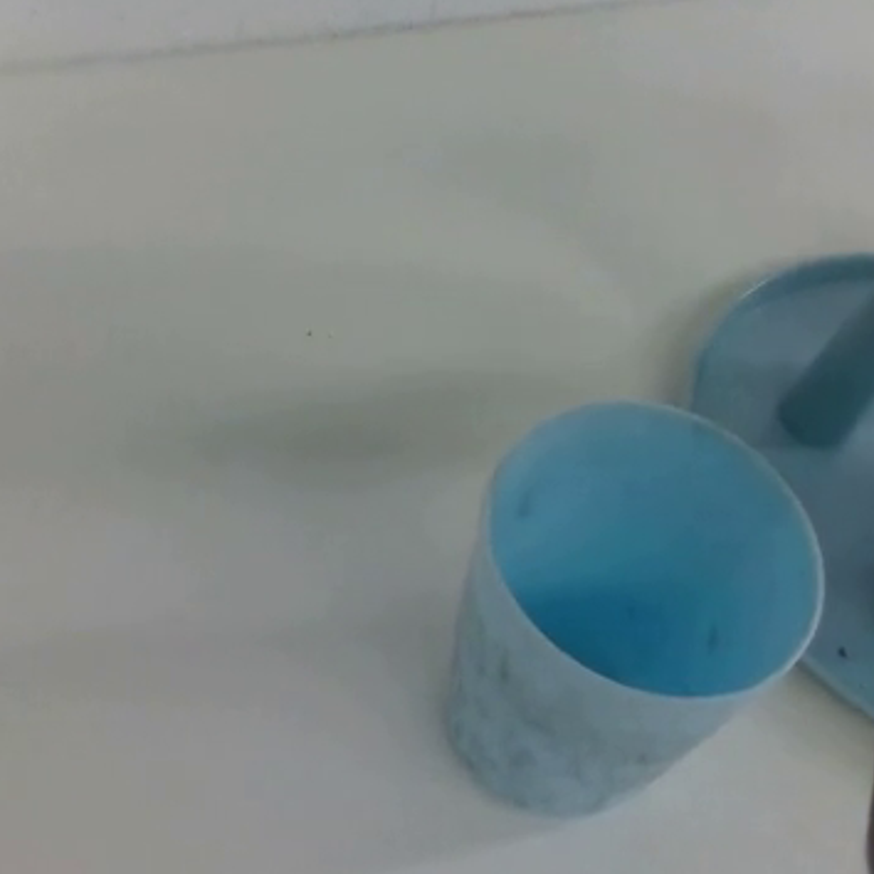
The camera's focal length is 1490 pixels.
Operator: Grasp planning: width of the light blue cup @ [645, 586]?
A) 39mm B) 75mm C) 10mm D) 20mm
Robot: B)
